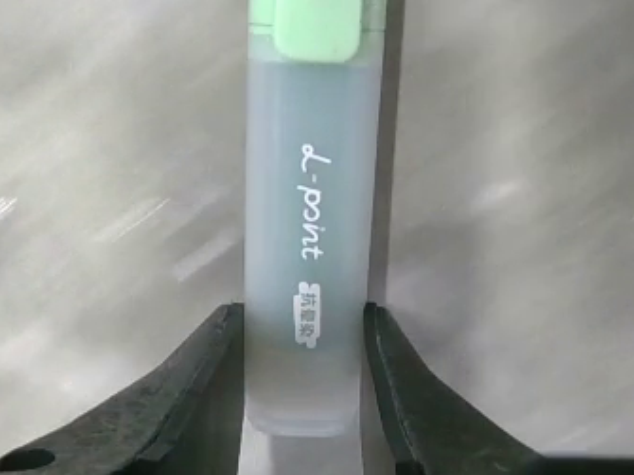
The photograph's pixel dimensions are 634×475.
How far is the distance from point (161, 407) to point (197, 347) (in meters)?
0.027

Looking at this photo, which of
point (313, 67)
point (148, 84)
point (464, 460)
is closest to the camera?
point (464, 460)

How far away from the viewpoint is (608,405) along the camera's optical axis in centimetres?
15.6

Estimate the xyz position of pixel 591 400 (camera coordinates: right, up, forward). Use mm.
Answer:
(58, -34, 156)

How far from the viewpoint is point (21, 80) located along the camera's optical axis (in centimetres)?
14.6

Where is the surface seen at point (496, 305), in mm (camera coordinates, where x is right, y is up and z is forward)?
(37, -14, 152)

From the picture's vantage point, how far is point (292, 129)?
12.7cm

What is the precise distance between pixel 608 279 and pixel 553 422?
3.4cm

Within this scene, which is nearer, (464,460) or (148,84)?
(464,460)

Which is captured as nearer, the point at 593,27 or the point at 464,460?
the point at 464,460

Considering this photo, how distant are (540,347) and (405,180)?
45mm

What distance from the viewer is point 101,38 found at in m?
0.142

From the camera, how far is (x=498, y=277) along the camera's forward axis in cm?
15.0

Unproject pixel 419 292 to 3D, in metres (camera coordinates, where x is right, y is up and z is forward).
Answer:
(0.021, -0.011, 0.152)

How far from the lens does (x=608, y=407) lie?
0.157 metres

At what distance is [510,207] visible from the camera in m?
0.145

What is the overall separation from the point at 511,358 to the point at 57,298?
97 millimetres

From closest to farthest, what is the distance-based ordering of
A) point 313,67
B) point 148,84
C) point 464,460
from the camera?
point 464,460 < point 313,67 < point 148,84

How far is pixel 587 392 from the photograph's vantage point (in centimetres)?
15.6

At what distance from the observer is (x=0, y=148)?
151 mm

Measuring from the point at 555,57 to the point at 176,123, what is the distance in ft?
0.239

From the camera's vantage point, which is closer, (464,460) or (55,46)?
(464,460)

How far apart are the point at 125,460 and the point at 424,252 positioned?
8.8 cm
